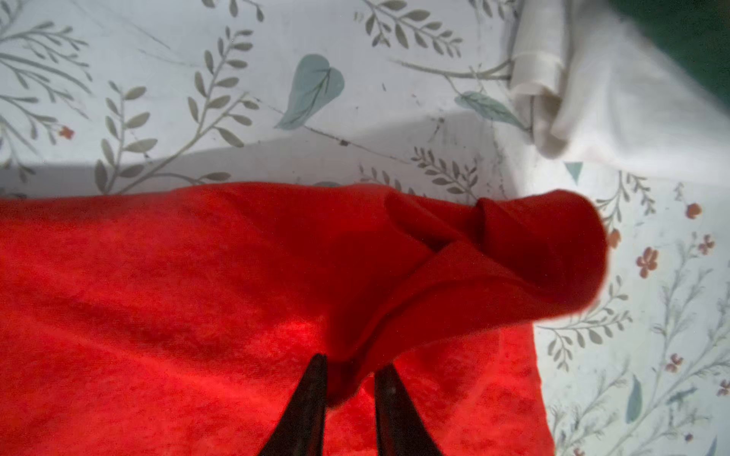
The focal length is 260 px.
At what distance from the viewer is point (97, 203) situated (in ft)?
0.283

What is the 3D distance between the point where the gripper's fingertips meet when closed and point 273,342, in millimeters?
32

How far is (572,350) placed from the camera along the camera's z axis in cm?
15.1

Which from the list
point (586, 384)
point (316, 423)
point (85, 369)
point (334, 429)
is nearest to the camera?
point (316, 423)

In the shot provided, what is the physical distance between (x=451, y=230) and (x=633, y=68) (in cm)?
9.0

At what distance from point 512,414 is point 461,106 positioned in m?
0.151

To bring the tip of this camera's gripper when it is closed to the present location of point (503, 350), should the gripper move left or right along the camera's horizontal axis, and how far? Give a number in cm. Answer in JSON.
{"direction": "right", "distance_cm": 7.7}

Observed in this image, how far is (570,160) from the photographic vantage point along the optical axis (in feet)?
0.363

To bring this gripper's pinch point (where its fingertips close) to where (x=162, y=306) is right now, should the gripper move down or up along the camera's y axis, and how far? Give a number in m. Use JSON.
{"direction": "up", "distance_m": 0.022}

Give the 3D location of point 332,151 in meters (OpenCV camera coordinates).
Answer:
(-0.008, -0.028, 0.107)

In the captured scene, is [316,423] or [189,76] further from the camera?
[189,76]

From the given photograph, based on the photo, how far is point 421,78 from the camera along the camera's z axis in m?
0.109

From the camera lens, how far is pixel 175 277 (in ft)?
0.299

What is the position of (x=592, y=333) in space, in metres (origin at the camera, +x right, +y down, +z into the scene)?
(0.142, 0.062, 0.152)

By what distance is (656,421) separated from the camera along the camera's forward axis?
17.6cm

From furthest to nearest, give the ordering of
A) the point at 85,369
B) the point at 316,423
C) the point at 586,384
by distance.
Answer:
the point at 586,384 → the point at 85,369 → the point at 316,423

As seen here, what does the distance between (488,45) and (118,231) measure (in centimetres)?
15.9

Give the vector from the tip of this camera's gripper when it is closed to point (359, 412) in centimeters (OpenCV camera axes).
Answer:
(0.4, 3.0, 2.1)

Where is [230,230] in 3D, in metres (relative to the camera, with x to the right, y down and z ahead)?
(-0.044, 0.003, 0.092)

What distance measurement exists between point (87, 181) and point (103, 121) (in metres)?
0.021

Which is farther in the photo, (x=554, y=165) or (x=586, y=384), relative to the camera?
(x=586, y=384)

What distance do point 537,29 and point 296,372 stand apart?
16.5cm

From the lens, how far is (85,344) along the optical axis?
0.293 feet

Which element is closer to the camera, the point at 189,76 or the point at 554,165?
the point at 189,76

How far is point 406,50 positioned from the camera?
10.6 centimetres

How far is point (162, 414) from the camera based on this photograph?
0.101m
